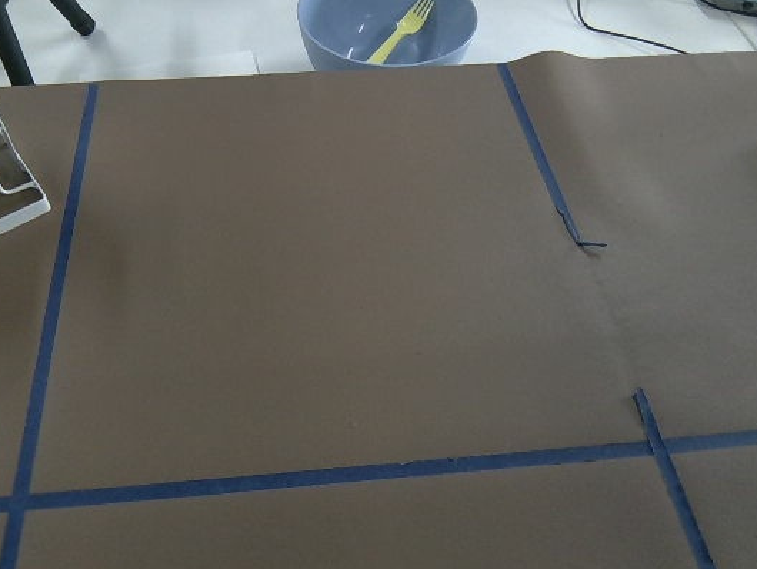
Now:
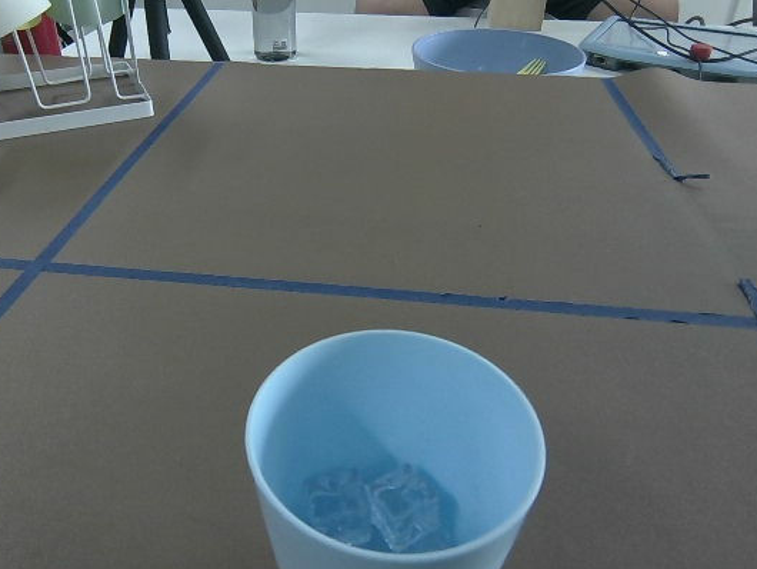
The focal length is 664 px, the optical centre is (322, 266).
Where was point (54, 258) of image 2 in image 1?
[31, 485]
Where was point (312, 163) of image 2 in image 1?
[242, 274]
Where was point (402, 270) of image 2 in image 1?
[361, 437]
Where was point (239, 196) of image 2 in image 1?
[184, 346]
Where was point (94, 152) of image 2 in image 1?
[7, 292]
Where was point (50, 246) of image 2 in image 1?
[20, 467]
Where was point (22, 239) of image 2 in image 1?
out of view
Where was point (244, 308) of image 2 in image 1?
[235, 523]
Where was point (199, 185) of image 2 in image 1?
[138, 333]
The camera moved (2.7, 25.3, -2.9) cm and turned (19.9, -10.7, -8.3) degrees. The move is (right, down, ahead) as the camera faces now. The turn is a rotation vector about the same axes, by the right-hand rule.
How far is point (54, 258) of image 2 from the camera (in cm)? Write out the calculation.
In image 1: (31, 485)
Lens distortion: small
With the camera's turn undone = (31, 485) rotated by (-19.9, 10.7, 8.3) degrees = (83, 712)
Disparity in y = 712 - 258 = 454 px
Pixels from centre = 712 - 266 = 446 px
Depth = (focal length · move down - pixels from centre · move ahead) / disparity = (664 · 25.3 - 446 · (-2.9)) / 454 = (16799.2 - (-1293.4)) / 454 = 18092.6 / 454 = 39.9 cm
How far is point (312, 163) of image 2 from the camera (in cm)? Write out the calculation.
In image 1: (242, 274)
Lens distortion: small
With the camera's turn undone = (242, 274) rotated by (-19.9, 10.7, 8.3) degrees = (348, 511)
Disparity in y = 511 - 163 = 348 px
Pixels from centre = 511 - 266 = 245 px
Depth = (focal length · move down - pixels from centre · move ahead) / disparity = (664 · 25.3 - 245 · (-2.9)) / 348 = (16799.2 - (-710.5)) / 348 = 17509.7 / 348 = 50.3 cm
